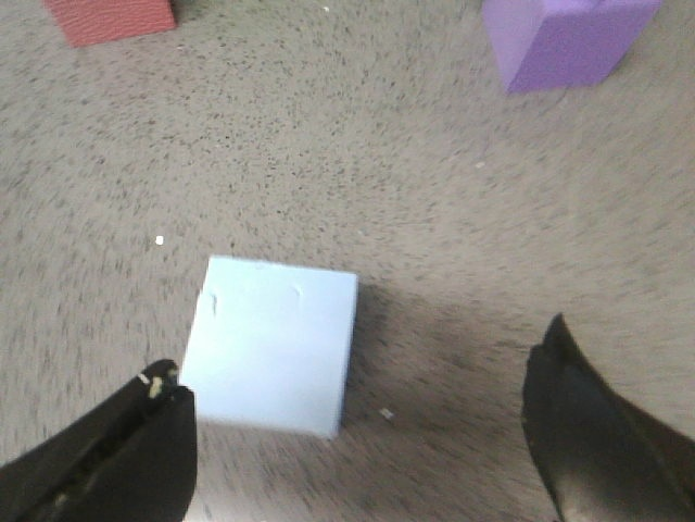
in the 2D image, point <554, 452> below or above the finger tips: Below.
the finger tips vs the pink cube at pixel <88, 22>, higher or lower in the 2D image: Lower.
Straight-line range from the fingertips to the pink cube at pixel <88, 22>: 0.27 m.
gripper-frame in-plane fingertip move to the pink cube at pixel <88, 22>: 0.14 m left; 0.08 m up.
